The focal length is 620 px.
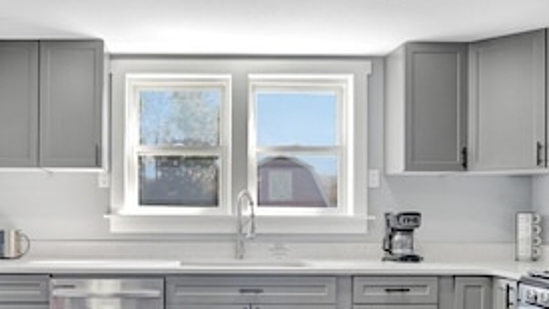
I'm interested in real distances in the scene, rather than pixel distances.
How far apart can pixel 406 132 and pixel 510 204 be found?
941mm

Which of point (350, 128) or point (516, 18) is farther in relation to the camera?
point (350, 128)

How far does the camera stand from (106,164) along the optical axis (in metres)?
3.82

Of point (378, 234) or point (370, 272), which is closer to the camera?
point (370, 272)

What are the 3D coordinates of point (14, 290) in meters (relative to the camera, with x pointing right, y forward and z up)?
(-1.40, 3.16, -0.73)

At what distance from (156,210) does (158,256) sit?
309 mm

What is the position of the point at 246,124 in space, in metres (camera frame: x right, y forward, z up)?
(-0.20, 4.09, 0.19)

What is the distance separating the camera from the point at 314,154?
4213 mm

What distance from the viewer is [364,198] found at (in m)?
4.16

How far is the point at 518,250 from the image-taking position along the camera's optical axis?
4190 millimetres

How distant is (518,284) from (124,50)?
8.39ft

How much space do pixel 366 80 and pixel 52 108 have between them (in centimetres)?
200

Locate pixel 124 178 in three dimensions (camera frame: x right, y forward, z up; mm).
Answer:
(-985, 3977, -158)

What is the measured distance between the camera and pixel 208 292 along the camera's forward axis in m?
3.32

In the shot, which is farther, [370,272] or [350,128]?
[350,128]

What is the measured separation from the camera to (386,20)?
344cm

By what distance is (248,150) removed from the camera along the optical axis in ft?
13.4

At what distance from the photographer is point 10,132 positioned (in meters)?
3.51

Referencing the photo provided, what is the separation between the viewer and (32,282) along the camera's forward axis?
10.4 ft

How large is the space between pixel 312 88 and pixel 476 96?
0.99m

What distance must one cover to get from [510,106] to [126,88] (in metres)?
2.28
